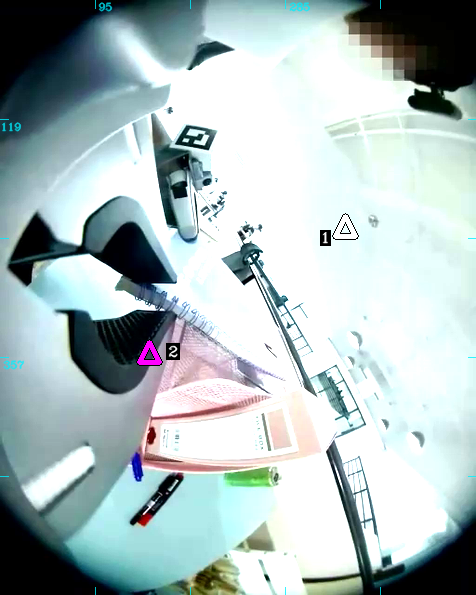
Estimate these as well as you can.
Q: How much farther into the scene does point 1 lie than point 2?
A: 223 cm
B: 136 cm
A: A
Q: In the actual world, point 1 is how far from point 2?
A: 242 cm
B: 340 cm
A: B
